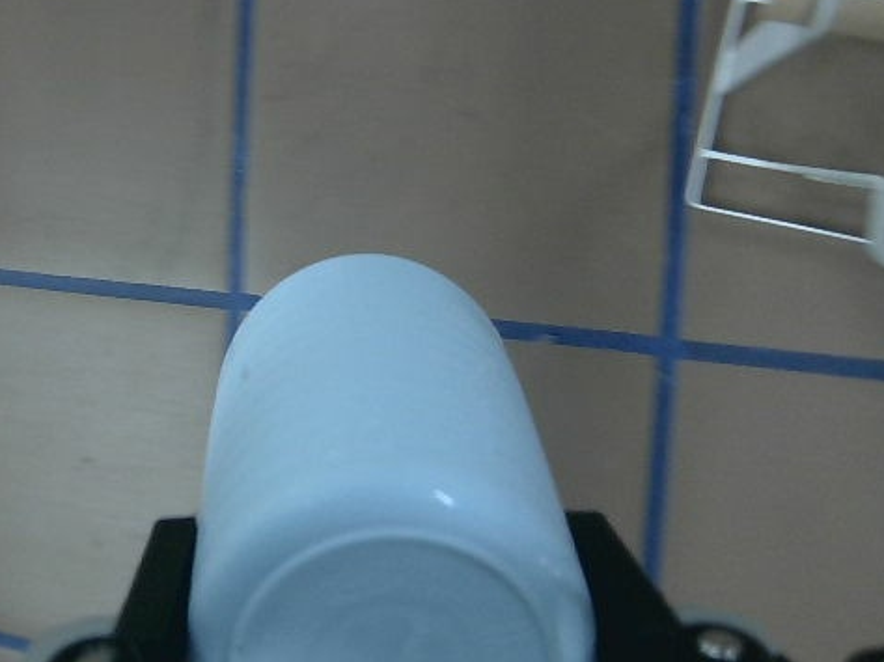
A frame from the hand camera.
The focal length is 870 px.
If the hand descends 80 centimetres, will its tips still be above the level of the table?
Nope.
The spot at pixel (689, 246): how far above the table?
0.0 centimetres.
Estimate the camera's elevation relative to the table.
47.7 centimetres.
